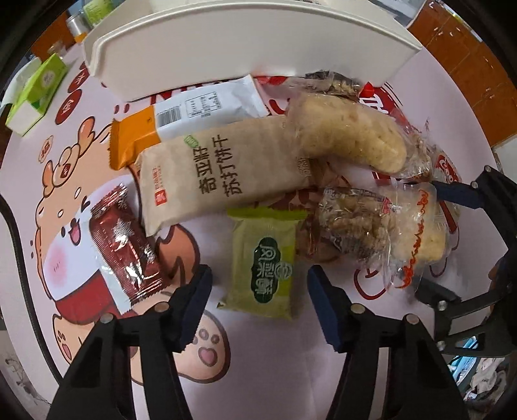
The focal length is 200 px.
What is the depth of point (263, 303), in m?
0.11
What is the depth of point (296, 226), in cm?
11.8
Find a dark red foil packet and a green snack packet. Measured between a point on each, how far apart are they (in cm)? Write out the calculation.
Dark red foil packet: at (117, 234), depth ≈ 10.7 cm
Green snack packet: at (264, 234), depth ≈ 11.4 cm
Offset across the image ≈ 9.6 cm
Depth offset = 11.4 − 10.7 = 0.7 cm
Distance = √(offset across the image² + depth offset²) = √(9.6² + 0.7²) = 9.6 cm
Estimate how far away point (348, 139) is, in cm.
10.8
